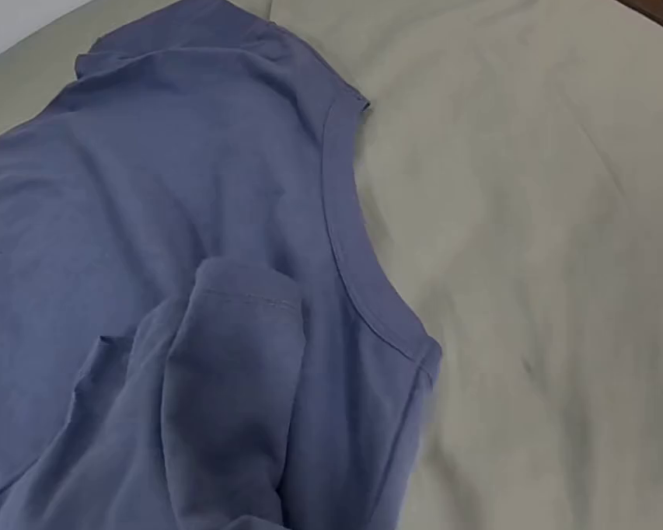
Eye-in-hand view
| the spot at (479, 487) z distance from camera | 5.8 inches |
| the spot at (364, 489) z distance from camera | 5.8 inches |
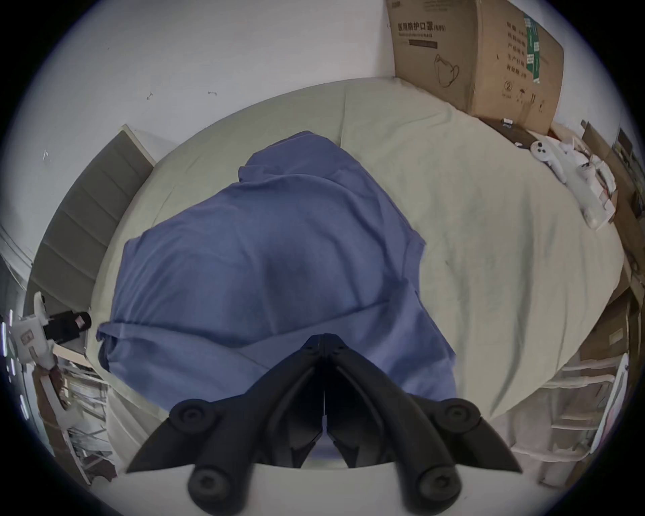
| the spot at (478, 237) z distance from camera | 7.2 inches |
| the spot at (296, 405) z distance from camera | 2.4 inches |
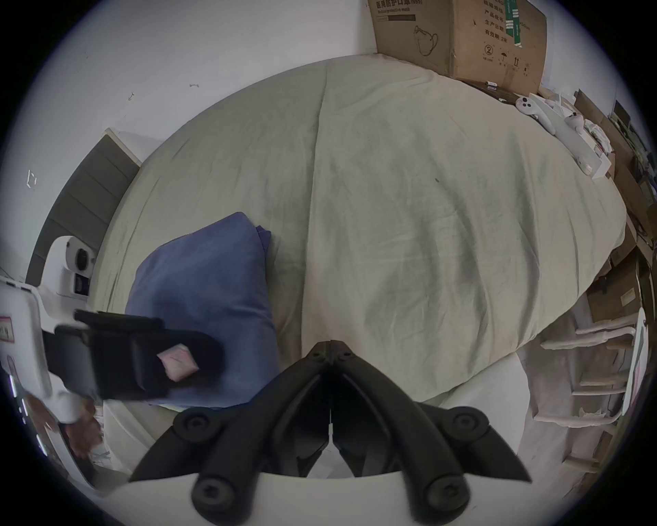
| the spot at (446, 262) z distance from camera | 5.6 inches |
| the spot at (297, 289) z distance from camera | 6.3 inches |
